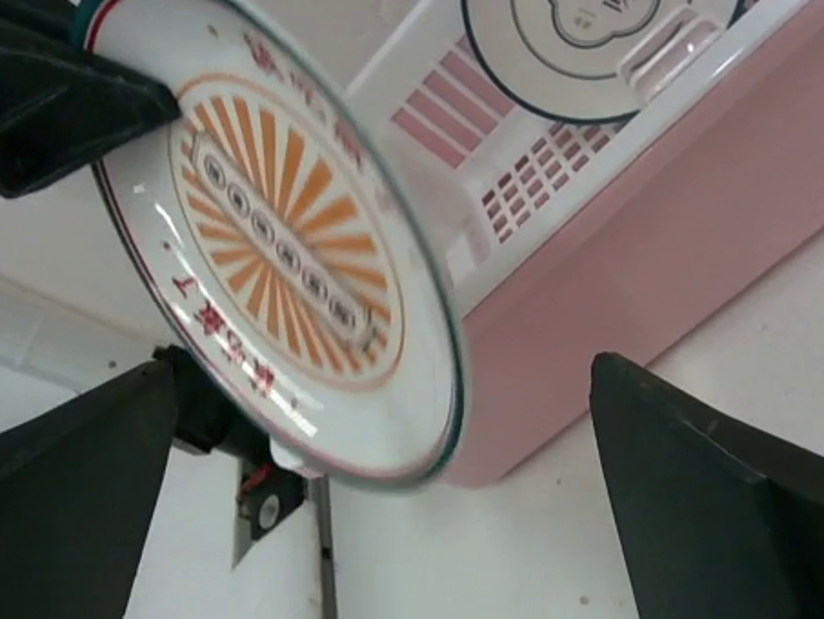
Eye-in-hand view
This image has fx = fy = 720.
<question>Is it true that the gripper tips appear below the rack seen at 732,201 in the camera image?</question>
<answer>Yes.</answer>
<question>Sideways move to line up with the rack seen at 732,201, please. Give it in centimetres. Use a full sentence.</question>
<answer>Measured sideways from the fingers, the position of the rack seen at 732,201 is 15.6 centimeters to the right.</answer>
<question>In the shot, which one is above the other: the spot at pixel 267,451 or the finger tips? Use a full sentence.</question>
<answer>In the shot, the finger tips are above the spot at pixel 267,451.</answer>
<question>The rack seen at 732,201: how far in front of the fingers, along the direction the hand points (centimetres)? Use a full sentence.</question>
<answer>Measured along the approach axis, the fingertips are short of the rack seen at 732,201 by 15.8 centimeters.</answer>
